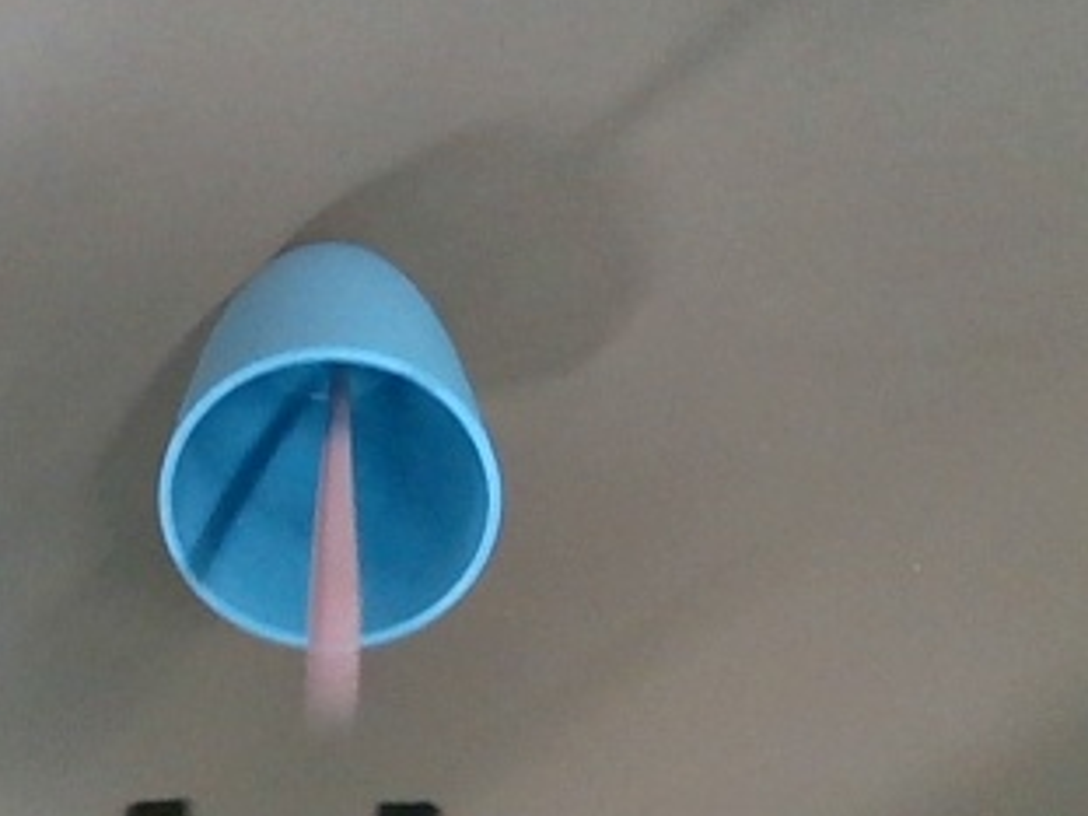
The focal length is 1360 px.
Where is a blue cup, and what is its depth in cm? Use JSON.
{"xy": [267, 450], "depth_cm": 36.1}
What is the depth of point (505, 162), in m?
0.378
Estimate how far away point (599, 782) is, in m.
0.476
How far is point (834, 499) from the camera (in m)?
0.430
